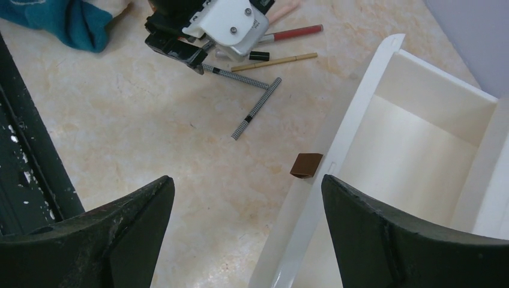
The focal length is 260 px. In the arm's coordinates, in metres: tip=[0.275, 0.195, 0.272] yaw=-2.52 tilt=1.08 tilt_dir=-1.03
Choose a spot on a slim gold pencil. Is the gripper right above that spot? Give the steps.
Slim gold pencil: at (290, 59)
Spot straight below the gripper: (226, 193)
Gap right in the picture ≈ 0.104 m
Gap up in the picture ≈ 0.226 m
Picture right, in the arm's axes = (cos(yaw), sin(yaw)) = (cos(-2.52), sin(-2.52)) = (-0.813, -0.582)
Picture up, in the arm's axes = (-sin(yaw), cos(yaw)) = (0.582, -0.813)
Move = gap right * picture right + gap up * picture up = 0.104 * (-0.813, -0.582) + 0.226 * (0.582, -0.813) = (0.047, -0.244) m
New position = tip + move = (0.275, 0.195) + (0.047, -0.244) = (0.322, -0.049) m
Distance to move = sqrt(0.047^2 + (-0.244)^2) = 0.248 m
Lined up (within 0.02 m)? 0.248 >= 0.02, so no
